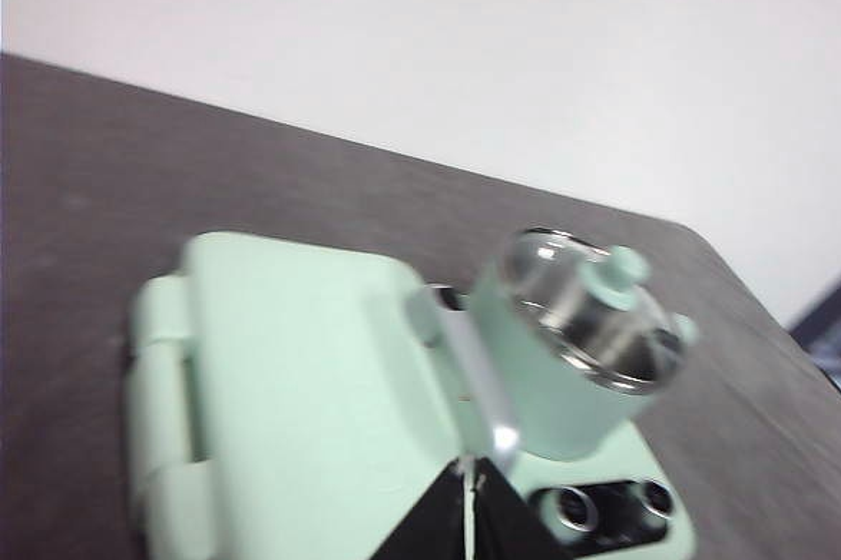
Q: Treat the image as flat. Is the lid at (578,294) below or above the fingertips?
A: above
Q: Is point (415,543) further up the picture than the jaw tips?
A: no
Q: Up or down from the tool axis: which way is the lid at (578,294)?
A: down
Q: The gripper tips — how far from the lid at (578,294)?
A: about 342 millimetres
